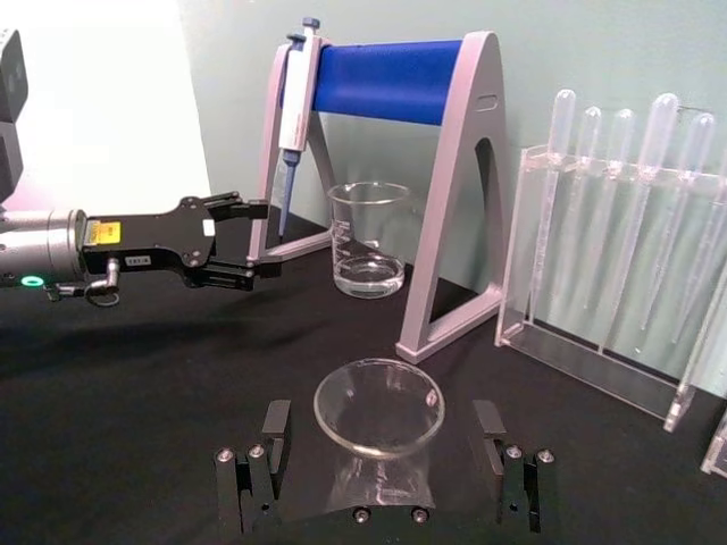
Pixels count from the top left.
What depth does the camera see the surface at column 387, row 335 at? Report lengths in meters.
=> 0.446 m
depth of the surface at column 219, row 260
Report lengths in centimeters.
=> 35.0 cm
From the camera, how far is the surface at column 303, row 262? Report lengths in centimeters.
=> 60.5 cm
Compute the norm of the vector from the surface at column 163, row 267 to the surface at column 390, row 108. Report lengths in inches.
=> 9.5 in
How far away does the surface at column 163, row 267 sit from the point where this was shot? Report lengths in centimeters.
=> 35.4 cm
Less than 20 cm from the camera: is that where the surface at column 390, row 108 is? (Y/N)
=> N
